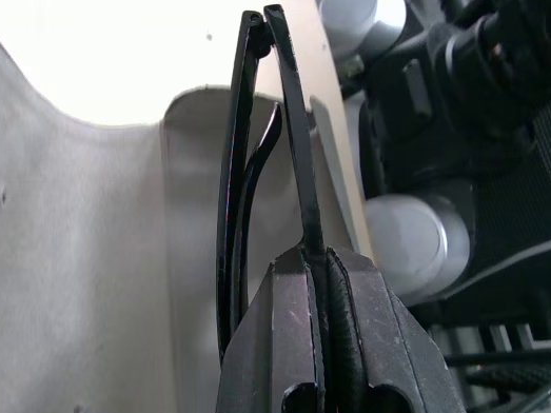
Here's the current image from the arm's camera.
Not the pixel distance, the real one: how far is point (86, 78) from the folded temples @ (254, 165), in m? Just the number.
0.067

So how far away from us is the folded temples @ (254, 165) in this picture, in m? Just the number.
0.117

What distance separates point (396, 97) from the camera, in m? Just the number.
0.356

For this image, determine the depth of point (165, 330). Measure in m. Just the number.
0.119

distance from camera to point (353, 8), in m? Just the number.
0.401

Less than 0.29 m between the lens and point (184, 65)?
Yes

